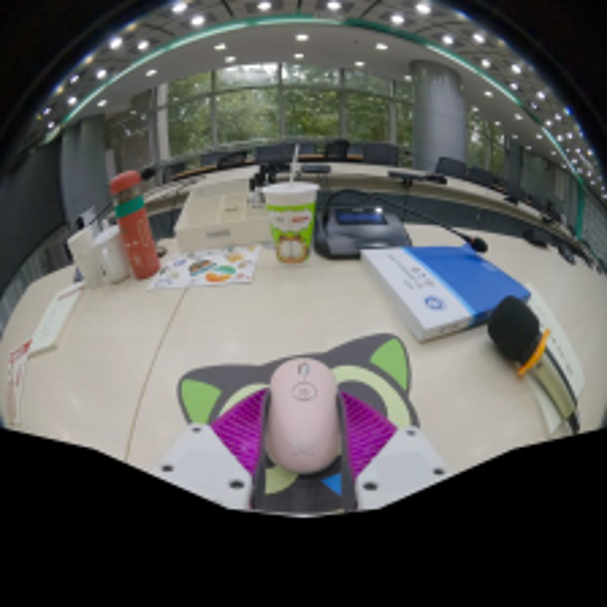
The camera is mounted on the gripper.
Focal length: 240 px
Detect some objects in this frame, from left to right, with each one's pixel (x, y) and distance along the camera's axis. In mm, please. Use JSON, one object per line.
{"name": "white cup", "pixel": [112, 258], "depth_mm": 353}
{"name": "red bottle", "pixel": [126, 188], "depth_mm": 292}
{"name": "black office chair", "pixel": [177, 169], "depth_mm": 3570}
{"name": "beige box", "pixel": [207, 220], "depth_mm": 478}
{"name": "black office chair", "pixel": [228, 161], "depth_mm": 2269}
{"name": "colorful sticker sheet", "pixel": [234, 264], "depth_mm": 423}
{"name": "green paper cup", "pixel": [291, 207], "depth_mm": 334}
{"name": "black office chair", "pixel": [334, 150], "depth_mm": 2319}
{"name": "black office chair", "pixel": [372, 153], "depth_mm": 2467}
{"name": "cat-shaped mouse pad", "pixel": [375, 369], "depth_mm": 235}
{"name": "blue and white book", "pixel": [434, 291], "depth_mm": 299}
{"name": "black office chair", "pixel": [448, 166], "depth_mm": 2457}
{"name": "black conference microphone", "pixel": [478, 245], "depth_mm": 377}
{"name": "black office chair", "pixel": [480, 177], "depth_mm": 2814}

